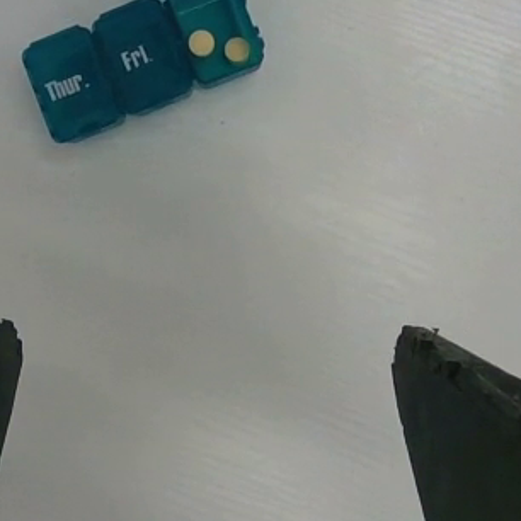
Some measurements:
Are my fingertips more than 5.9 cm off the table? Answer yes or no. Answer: yes
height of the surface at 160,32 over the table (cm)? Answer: approximately 2.1 cm
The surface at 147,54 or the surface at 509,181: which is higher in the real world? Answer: the surface at 147,54
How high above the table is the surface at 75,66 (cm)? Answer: approximately 2.2 cm
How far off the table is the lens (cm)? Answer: approximately 27.6 cm
